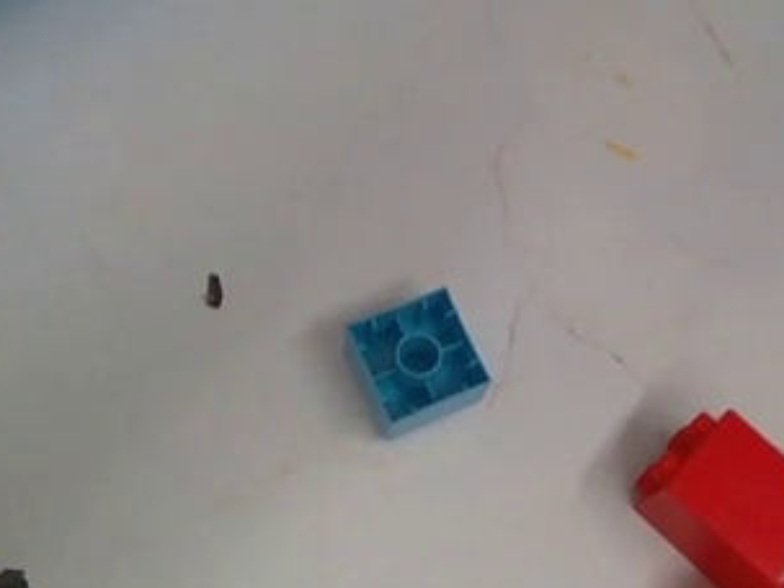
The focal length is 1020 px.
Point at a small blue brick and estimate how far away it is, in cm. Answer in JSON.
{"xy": [419, 364], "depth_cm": 29.3}
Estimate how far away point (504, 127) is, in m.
0.35
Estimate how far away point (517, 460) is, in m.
0.30
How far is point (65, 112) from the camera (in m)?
0.32
